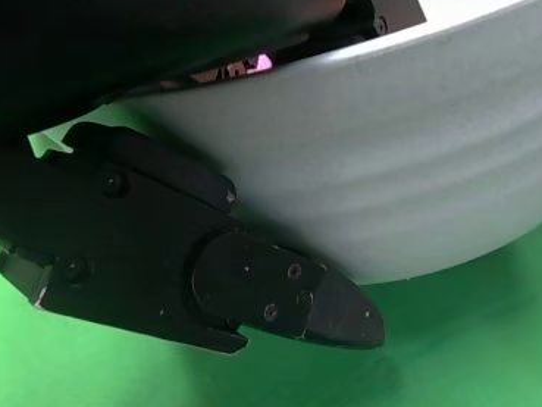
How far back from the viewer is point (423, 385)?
0.15m

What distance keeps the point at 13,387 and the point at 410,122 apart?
0.434 feet

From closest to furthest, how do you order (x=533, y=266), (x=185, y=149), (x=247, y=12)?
1. (x=247, y=12)
2. (x=185, y=149)
3. (x=533, y=266)

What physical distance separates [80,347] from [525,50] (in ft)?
0.47

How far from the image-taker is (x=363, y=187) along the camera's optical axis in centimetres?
11.2

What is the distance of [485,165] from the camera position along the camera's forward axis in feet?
0.36

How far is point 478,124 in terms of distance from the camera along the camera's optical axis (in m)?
0.10

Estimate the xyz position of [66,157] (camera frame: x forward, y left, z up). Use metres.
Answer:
(0.098, 0.032, 0.007)

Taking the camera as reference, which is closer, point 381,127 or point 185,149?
point 381,127

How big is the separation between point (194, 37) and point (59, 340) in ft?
0.42

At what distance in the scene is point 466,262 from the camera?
0.586ft

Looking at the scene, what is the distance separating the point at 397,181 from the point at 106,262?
0.05 metres

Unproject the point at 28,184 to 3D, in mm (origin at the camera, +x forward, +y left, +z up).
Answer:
(92, 36, 3)

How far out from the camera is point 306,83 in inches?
4.00

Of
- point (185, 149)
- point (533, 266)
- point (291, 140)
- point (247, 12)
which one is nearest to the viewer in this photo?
point (247, 12)

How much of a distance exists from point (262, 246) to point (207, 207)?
0.047 ft

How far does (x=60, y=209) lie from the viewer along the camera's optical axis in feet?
0.31

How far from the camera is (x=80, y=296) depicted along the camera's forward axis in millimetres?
100

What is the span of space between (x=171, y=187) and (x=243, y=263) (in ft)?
0.07

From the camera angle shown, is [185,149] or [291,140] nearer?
[291,140]

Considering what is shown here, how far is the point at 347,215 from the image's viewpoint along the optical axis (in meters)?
0.12

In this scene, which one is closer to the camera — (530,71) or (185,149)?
(530,71)

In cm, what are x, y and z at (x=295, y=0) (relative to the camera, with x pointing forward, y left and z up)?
(8.9, -0.4, 3.2)
